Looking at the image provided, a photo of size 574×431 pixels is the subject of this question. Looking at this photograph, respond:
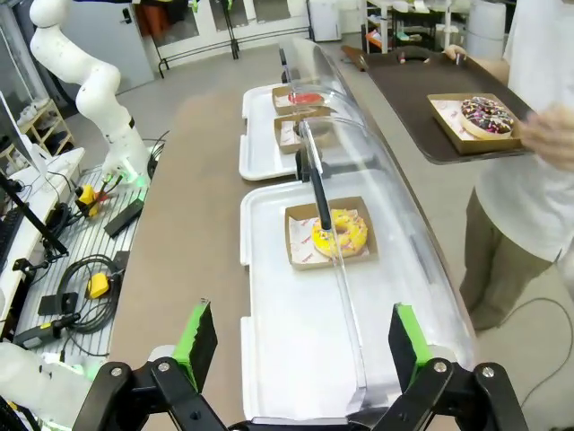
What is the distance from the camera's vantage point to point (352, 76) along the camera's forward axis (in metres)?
2.907

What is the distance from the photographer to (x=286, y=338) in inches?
18.23

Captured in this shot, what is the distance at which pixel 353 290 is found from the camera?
498mm

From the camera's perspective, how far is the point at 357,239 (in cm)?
52.6

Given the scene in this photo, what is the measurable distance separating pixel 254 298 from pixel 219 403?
0.175 meters

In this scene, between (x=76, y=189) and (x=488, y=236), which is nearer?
(x=488, y=236)

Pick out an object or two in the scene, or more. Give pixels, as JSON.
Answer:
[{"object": "sprinkled chocolate donut", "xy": [486, 116]}, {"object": "yellow donut", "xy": [339, 234]}]

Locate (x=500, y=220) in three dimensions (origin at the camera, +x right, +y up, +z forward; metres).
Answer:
(0.509, 0.007, 0.664)

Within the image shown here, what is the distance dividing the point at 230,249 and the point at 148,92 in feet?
12.140

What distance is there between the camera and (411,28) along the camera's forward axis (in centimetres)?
257.6

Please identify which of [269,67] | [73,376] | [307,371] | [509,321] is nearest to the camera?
[307,371]

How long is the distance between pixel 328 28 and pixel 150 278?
4088 mm

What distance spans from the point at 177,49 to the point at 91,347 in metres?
4.141

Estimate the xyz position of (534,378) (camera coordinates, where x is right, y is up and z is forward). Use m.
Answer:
(1.067, -0.671, 1.002)

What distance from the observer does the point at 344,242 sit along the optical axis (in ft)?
1.723

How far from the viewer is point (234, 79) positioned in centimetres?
322.3

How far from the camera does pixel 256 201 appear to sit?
64.7cm

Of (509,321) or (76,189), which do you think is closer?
(76,189)
